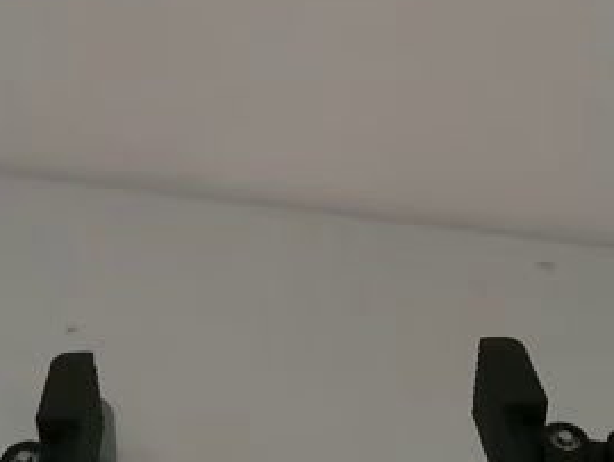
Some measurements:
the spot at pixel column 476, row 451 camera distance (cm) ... 40
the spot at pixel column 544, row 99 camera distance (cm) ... 55
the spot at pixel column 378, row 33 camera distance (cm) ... 55
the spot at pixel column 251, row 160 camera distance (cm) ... 60
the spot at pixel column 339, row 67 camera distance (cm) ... 56
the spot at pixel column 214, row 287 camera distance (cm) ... 48
